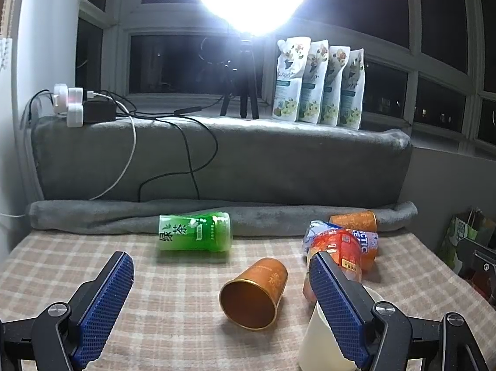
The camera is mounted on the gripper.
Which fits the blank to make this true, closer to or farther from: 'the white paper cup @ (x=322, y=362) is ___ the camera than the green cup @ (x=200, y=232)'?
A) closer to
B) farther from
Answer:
A) closer to
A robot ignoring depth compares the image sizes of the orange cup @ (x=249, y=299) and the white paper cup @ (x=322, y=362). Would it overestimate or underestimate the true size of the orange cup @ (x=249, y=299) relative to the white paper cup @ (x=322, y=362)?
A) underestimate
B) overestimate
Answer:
A) underestimate
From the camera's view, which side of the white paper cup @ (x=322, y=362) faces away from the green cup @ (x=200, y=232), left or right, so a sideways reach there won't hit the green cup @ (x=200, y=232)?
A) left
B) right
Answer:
B) right
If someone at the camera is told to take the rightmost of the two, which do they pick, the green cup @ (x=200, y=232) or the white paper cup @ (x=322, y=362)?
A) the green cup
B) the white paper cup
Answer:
B) the white paper cup
